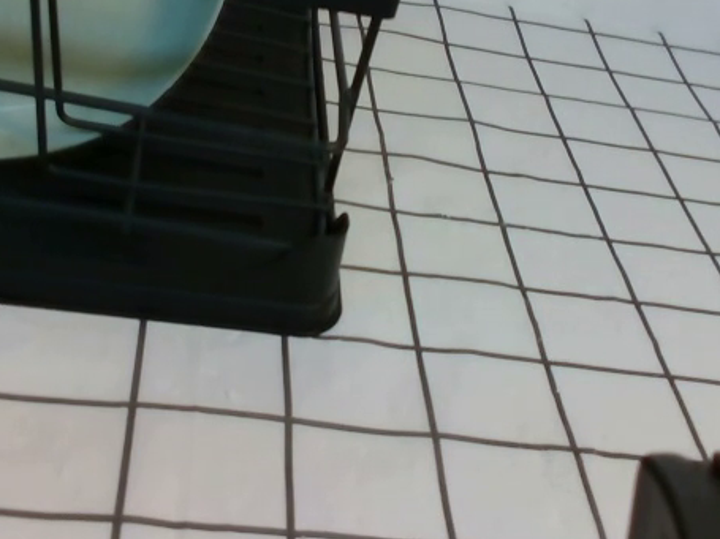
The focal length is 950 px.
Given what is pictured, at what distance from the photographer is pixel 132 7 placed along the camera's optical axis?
0.26m

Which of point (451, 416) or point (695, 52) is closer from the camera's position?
point (451, 416)

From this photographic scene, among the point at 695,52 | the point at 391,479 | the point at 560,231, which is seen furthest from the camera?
the point at 695,52

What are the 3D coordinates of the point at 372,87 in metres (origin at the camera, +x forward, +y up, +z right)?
(0.399, 0.076, 0.005)

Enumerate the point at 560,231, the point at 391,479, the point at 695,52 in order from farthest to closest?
the point at 695,52, the point at 560,231, the point at 391,479

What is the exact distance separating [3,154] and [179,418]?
98mm

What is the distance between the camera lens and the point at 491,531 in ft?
0.82

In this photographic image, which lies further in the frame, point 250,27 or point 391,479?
point 250,27

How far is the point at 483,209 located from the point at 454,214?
13mm

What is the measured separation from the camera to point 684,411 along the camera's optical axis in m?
0.30

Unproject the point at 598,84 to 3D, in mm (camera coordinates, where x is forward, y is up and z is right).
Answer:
(448, 86, 110)

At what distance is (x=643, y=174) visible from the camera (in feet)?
1.31

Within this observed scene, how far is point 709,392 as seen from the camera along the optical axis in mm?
311

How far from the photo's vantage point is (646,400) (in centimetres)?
30.1

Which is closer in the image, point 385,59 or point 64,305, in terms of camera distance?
point 64,305

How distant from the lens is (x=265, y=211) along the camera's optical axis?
0.993 ft

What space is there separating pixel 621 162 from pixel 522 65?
0.07 meters

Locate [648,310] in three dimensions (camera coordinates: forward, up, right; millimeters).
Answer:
(334, -14, 98)

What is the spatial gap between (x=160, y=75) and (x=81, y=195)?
0.05 metres

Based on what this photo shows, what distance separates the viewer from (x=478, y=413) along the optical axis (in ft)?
0.92

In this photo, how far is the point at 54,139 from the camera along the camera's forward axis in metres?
0.27

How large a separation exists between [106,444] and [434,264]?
13.2cm
